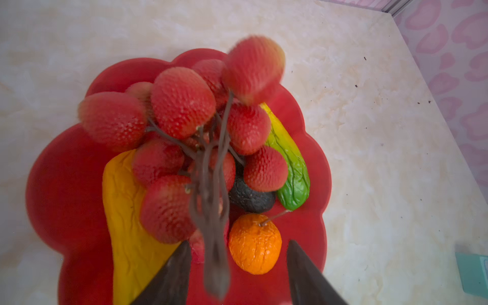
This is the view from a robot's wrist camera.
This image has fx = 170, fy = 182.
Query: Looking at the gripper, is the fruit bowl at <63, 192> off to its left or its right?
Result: left
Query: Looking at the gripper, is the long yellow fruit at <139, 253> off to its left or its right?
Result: left
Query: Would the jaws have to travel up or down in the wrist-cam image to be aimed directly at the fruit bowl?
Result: up
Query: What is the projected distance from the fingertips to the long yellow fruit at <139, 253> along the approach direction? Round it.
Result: 1 cm
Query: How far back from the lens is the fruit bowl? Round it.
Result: 12 cm
